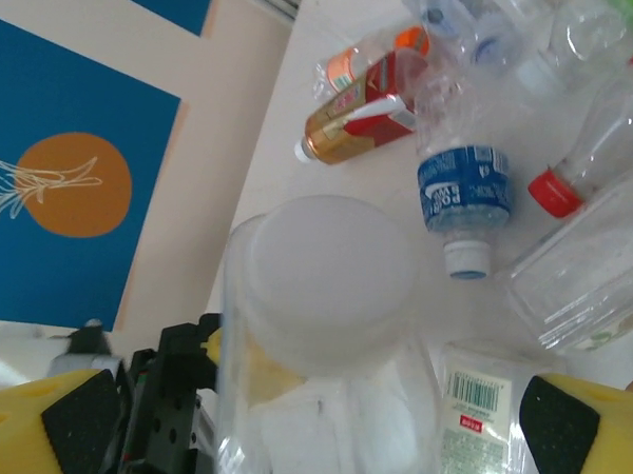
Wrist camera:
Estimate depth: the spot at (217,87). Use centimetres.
Looks like 72.5 cm.

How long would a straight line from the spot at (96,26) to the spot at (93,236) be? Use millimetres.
Best guess: 316 mm.

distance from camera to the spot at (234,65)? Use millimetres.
Looks like 735 mm.

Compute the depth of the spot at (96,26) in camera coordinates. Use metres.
0.612 m.

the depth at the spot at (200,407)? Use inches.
It's 8.8 in away.

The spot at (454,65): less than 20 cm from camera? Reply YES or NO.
NO.

